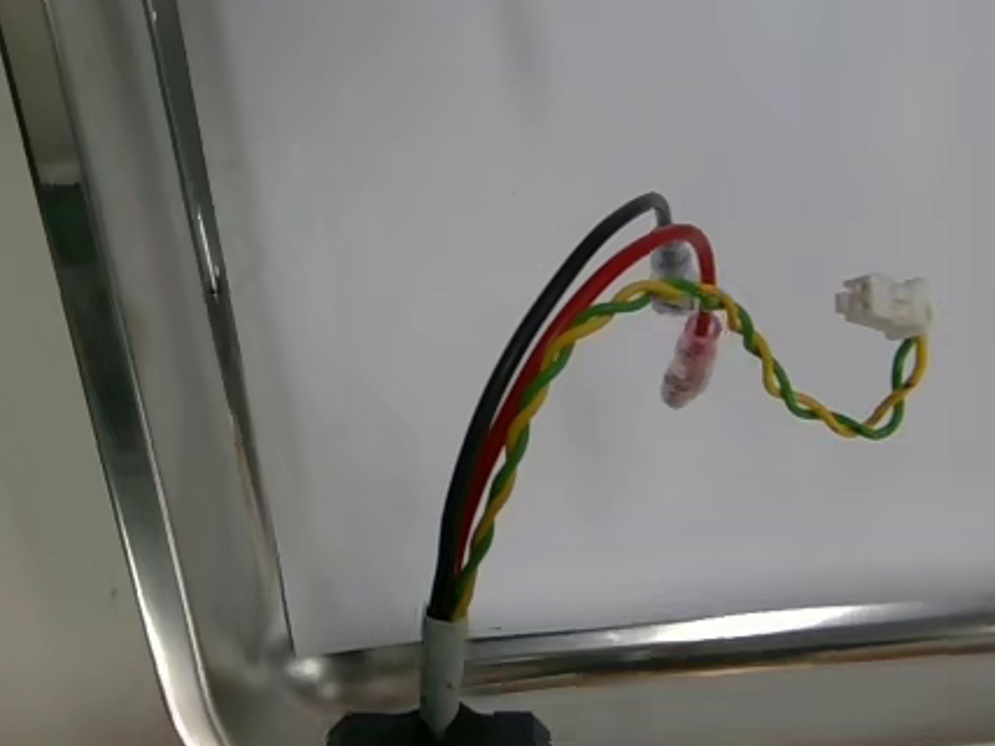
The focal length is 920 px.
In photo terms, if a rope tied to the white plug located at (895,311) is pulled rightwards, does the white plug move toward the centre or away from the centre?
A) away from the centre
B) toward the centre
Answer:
A
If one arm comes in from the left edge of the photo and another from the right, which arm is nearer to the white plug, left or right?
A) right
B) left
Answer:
A
